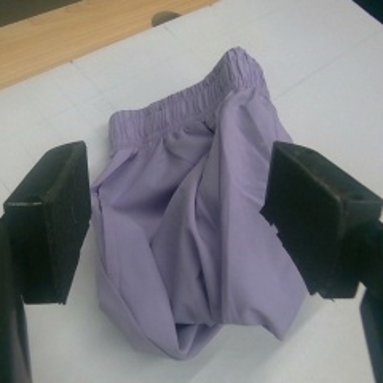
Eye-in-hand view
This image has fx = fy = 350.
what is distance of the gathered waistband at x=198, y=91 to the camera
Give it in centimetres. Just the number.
26.2
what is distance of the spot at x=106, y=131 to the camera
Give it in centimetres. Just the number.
30.6
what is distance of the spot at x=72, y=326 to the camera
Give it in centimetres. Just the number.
22.4
